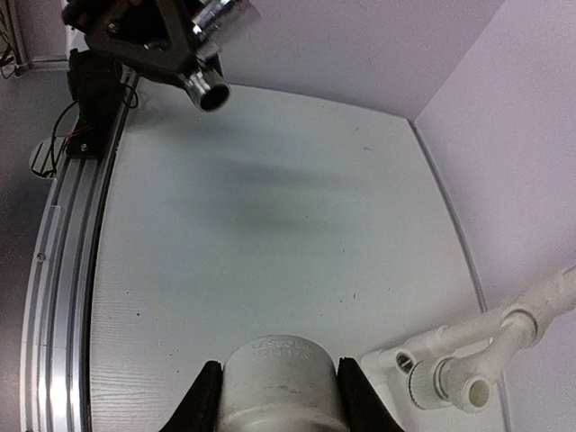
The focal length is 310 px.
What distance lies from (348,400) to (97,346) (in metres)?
0.381

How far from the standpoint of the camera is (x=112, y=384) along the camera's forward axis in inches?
12.13

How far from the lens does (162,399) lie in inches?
12.60

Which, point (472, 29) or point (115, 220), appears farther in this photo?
point (472, 29)

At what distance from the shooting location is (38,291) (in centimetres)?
32.0

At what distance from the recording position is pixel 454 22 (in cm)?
55.8

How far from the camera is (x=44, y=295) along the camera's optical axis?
0.321 m

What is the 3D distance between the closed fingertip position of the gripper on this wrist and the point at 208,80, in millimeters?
129

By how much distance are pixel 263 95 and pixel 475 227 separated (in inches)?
22.79

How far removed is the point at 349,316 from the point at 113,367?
13.60 inches

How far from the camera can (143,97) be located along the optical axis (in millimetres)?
561

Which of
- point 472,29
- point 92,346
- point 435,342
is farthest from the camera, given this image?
point 472,29

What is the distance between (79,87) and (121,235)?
0.233 meters

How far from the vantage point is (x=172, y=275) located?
40.7 centimetres

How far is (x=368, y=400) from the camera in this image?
6.6 centimetres

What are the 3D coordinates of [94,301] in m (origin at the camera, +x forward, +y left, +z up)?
(0.353, 0.249, -0.114)

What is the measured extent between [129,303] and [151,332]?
0.162 ft

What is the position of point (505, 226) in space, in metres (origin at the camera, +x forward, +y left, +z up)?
(0.550, -0.483, -0.021)

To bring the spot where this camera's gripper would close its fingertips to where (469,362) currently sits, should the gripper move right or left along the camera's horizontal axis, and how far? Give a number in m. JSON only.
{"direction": "right", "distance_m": 0.107}

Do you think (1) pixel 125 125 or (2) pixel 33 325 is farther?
(1) pixel 125 125

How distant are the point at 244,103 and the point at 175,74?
1.733 feet

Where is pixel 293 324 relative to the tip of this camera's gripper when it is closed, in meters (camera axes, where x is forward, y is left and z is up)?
(0.330, -0.016, -0.102)

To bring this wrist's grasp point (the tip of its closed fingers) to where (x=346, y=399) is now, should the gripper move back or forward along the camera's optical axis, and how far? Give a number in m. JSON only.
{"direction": "back", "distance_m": 0.026}

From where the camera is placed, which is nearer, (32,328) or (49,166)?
(32,328)

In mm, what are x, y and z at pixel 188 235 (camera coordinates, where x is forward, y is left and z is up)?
(445, 137, -28)

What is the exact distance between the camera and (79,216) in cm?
39.2

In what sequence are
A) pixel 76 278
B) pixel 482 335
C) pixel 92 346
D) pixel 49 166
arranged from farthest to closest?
1. pixel 49 166
2. pixel 76 278
3. pixel 92 346
4. pixel 482 335
